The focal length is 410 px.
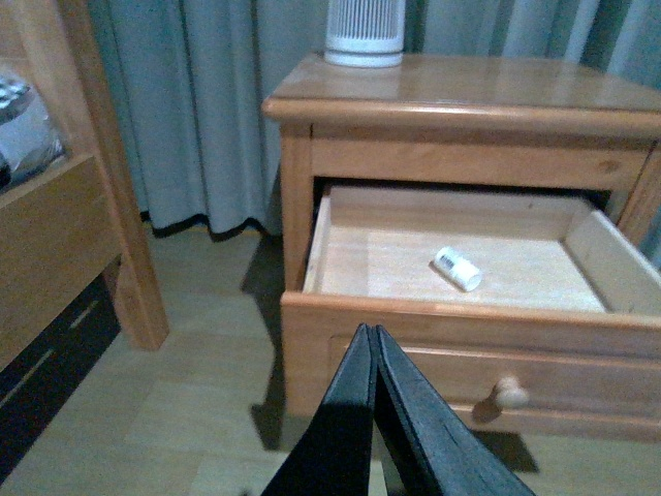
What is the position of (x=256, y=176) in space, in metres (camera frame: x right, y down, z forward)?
(-0.191, -0.202, 1.074)

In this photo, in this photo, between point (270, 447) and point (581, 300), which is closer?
point (581, 300)

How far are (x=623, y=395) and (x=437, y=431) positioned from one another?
0.34m

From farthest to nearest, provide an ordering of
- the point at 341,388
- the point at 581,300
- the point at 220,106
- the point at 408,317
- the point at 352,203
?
the point at 220,106, the point at 352,203, the point at 581,300, the point at 408,317, the point at 341,388

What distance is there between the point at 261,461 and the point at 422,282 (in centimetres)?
37.2

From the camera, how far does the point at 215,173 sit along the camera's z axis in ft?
3.35

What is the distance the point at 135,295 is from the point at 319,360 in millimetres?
502

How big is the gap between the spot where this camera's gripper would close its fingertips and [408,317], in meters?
0.20

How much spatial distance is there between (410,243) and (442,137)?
0.434ft

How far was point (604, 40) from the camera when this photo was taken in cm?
75.1

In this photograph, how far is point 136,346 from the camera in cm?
77.6

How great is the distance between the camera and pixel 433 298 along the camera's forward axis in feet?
1.42

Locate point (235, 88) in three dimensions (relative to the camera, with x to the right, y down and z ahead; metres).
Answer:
(-0.218, -0.383, 0.950)

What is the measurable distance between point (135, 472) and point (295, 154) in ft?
1.66

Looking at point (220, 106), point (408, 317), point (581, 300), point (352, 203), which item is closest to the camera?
point (408, 317)

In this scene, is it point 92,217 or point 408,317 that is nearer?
point 408,317

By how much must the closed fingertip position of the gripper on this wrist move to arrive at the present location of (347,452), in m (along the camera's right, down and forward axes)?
(-0.006, 0.008, -0.040)

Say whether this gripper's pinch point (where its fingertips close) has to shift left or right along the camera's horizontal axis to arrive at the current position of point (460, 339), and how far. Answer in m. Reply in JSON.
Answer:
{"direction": "right", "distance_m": 0.086}

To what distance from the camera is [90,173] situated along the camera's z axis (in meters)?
0.59

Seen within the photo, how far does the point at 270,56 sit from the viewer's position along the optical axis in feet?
2.79

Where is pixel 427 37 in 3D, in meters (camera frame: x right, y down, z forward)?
(0.188, -0.419, 0.795)

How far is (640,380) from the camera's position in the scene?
30.6 centimetres

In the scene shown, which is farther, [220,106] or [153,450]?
[220,106]

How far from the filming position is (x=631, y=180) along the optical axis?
479 mm

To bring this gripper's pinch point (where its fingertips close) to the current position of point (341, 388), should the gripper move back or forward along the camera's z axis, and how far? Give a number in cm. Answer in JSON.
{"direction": "back", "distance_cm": 2.6}

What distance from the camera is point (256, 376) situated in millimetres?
733

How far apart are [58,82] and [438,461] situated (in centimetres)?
64.5
